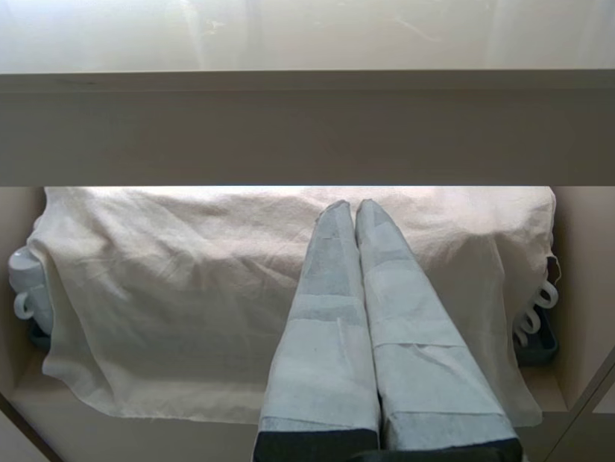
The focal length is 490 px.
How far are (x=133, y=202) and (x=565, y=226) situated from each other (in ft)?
2.02

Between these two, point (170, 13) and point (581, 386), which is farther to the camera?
point (581, 386)

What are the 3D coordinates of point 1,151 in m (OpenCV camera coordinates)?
(-0.253, -0.066, 0.406)

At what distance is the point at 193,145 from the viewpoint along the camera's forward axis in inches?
15.42

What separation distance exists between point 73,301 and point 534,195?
66.0cm

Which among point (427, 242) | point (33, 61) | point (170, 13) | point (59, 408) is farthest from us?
point (59, 408)

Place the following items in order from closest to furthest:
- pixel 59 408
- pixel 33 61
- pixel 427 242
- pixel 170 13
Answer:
pixel 33 61, pixel 170 13, pixel 427 242, pixel 59 408

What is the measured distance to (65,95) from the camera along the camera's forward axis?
365 mm

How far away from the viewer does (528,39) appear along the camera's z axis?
0.37 m

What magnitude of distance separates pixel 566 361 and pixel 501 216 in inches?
9.23

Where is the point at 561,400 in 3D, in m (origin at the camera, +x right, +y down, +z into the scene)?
(0.363, 0.242, 0.679)

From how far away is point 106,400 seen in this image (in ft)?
2.32

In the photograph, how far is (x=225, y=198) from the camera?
0.69 m

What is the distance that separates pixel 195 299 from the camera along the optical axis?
68.6 centimetres

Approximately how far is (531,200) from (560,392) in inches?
11.11

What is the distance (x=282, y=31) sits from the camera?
40.0 cm

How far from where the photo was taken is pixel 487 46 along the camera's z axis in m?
0.36

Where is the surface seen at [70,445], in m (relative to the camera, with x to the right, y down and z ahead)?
(-0.400, 0.363, 0.810)

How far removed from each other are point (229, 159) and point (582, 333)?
528 millimetres

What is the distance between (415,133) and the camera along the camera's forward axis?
37.3 cm

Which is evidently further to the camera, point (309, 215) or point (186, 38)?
point (309, 215)

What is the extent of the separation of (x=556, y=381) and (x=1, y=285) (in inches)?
32.06
